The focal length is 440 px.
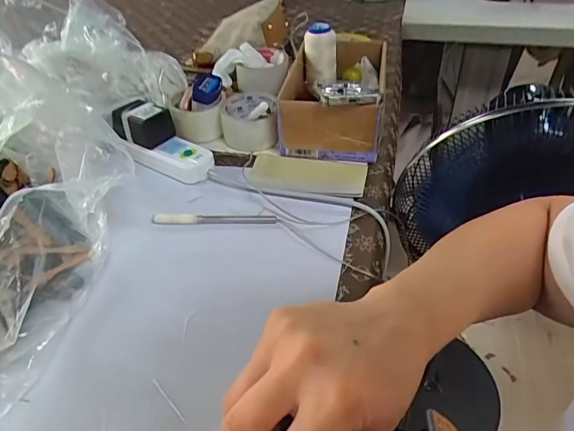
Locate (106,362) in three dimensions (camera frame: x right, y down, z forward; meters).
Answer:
(-0.164, 0.134, 0.396)

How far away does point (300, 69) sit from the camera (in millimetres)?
659

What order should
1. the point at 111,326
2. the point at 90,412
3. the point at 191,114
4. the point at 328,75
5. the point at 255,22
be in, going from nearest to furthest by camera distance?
the point at 90,412 → the point at 111,326 → the point at 191,114 → the point at 328,75 → the point at 255,22

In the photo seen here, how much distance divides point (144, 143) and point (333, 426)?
500mm

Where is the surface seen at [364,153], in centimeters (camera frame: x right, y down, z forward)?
(10.3, -8.2, 57.8)

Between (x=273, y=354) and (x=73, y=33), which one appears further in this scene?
(x=73, y=33)

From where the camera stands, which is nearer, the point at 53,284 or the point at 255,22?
the point at 53,284

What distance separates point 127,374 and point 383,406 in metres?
0.27

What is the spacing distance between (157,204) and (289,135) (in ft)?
0.66

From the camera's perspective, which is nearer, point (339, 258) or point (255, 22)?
point (339, 258)

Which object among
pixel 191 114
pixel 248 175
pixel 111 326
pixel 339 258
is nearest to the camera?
pixel 111 326

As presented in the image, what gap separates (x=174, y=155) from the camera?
1.883ft

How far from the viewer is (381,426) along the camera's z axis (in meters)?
0.21

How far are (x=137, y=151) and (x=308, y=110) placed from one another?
0.24m

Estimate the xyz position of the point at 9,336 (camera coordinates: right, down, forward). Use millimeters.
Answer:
(-238, 104, 374)

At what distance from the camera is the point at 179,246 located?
50.2 centimetres

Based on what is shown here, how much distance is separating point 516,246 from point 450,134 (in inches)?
7.38

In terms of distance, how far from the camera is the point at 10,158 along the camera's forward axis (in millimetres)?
543

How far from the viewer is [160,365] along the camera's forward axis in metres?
0.39

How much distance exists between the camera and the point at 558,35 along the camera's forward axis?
903 millimetres

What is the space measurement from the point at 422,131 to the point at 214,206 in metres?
1.11

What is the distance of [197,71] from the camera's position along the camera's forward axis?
86.9cm

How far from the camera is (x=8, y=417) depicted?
1.173 ft
